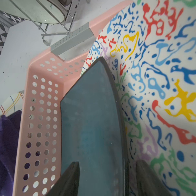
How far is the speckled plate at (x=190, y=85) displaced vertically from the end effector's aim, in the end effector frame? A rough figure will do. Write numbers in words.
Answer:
Sixty-six millimetres up.
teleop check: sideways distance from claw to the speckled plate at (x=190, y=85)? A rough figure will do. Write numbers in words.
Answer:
Fifty-seven millimetres right.
